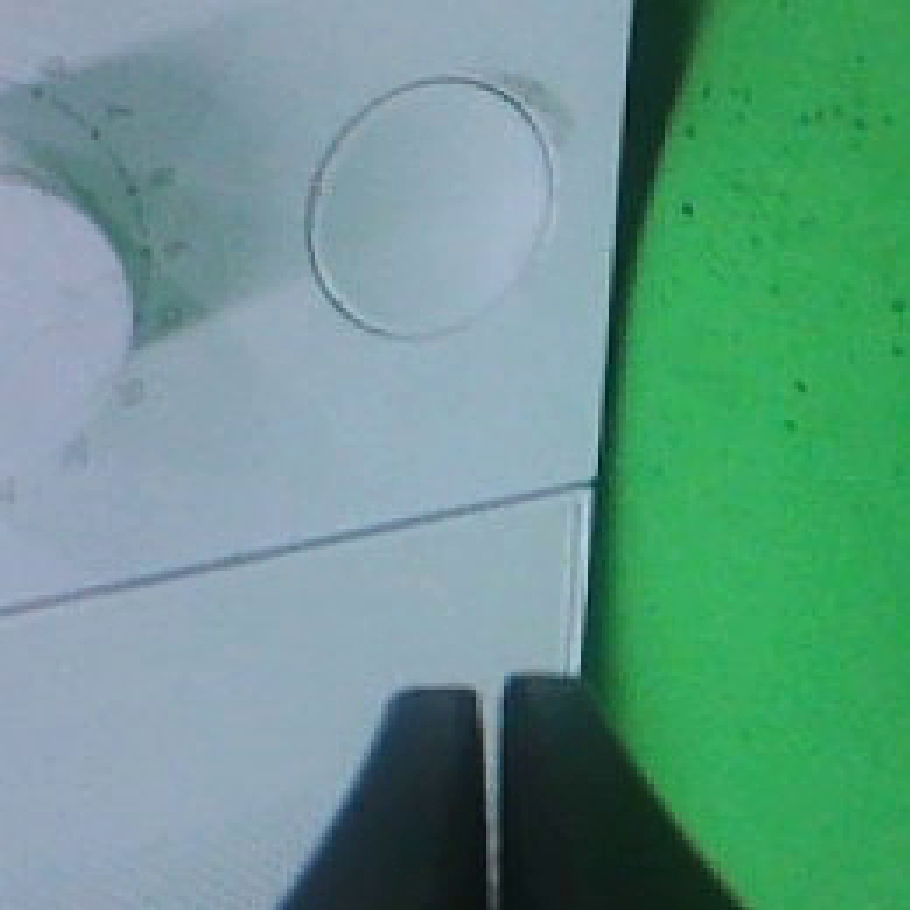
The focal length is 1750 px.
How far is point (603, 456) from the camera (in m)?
0.26
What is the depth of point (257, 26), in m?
0.20
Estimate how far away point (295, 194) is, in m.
0.21
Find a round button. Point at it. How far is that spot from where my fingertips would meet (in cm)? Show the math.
Where the fingertips would meet: at (452, 813), depth ≈ 12.0 cm
Round button: at (432, 211), depth ≈ 22.2 cm
Forward = object depth - fingertip depth = 22.2 - 12.0 = 10.2 cm
Right of the fingertips ≈ -0.2 cm
Down from the fingertips ≈ -5.0 cm
Distance = √(forward² + right² + down²) = √(10.2² + (-0.2)² + (-5.0)²) = 11.4 cm
